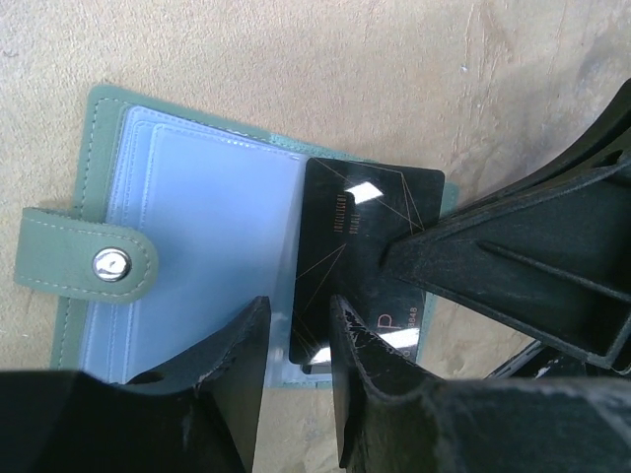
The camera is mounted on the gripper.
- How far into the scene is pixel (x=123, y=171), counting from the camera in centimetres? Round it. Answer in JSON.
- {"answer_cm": 12}
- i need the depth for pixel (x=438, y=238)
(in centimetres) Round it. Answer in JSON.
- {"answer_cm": 14}
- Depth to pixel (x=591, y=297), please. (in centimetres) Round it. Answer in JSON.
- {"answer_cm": 13}
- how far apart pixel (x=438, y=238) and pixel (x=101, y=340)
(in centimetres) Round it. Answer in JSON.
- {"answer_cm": 12}
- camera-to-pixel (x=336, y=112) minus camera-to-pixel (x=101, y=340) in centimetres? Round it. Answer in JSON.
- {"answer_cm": 3}
